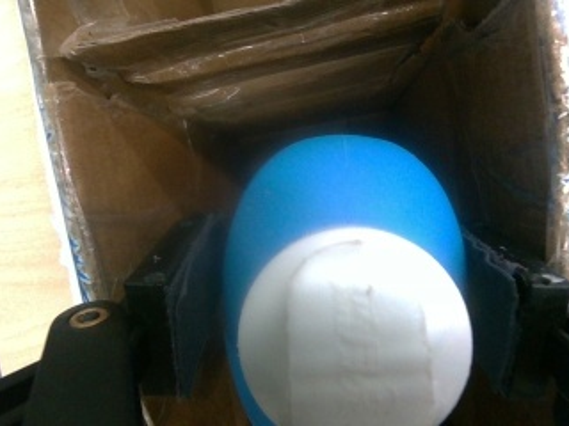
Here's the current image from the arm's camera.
Operator: Is the camera more than 200 mm away from pixel 388,18? (yes/no)
Robot: no
Operator: When you look at this picture and think about how far things are from the camera, which would you say is nearer, pixel 36,244 or pixel 70,167? Answer in a sentence.
Robot: It's pixel 70,167.
Operator: What is the distance between pixel 36,276 and pixel 388,18, measured point to point? Tell me briefly.
Robot: Around 299 mm, point to point.
